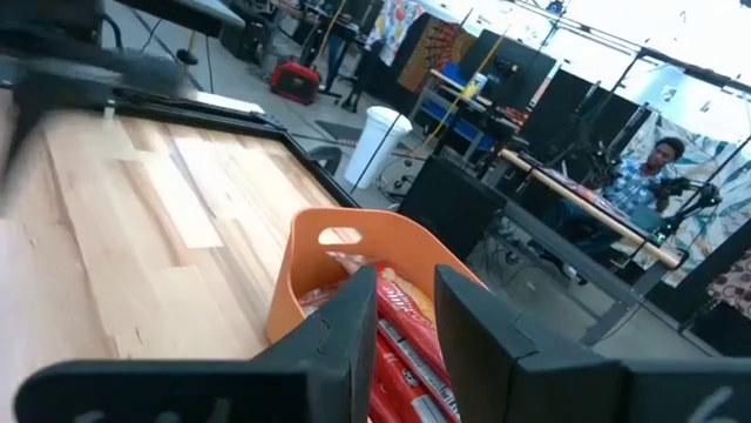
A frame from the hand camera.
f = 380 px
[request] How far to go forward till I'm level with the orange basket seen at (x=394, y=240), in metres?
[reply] 0.296
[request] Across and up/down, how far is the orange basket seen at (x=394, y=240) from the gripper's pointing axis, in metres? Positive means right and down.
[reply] (0.012, 0.124)
